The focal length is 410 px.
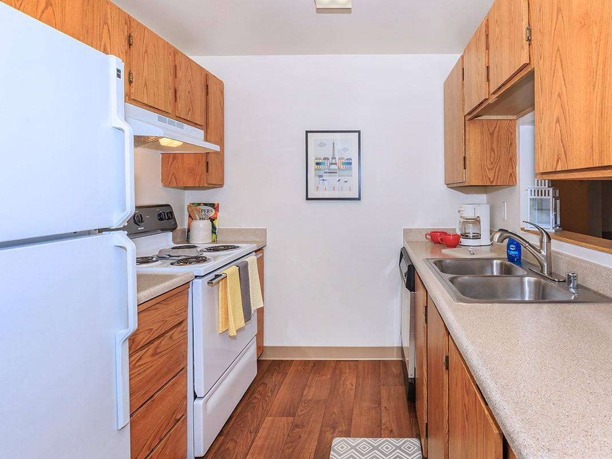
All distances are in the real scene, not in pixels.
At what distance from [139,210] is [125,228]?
9.2 inches

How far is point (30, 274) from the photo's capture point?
88cm

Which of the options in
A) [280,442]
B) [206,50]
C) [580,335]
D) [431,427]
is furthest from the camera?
[206,50]

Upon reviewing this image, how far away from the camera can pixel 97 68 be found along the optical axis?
1.11 metres

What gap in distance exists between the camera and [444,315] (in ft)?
4.05

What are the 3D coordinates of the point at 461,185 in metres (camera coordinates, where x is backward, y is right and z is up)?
(-2.65, 1.02, 0.29)

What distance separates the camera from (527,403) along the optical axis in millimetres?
683

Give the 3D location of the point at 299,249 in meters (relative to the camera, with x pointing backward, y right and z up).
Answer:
(-3.21, -0.05, -0.16)

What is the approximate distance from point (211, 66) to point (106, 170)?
2357 mm

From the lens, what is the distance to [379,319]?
3.18m

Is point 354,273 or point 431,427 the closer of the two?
point 431,427

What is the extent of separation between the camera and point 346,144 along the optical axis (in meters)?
3.14

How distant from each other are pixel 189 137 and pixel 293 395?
5.64 ft

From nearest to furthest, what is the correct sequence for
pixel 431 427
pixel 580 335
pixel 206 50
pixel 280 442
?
pixel 580 335, pixel 431 427, pixel 280 442, pixel 206 50

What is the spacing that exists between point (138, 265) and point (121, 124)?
1021 millimetres

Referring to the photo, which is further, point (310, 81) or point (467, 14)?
point (310, 81)

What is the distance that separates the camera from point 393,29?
2.65m

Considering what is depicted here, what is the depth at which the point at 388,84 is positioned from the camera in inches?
123

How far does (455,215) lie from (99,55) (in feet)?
8.74

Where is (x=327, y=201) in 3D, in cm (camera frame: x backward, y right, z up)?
(-318, 17, 22)

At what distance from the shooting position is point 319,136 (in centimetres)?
315

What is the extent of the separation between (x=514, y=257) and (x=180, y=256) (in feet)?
6.01

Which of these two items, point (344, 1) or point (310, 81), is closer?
point (344, 1)
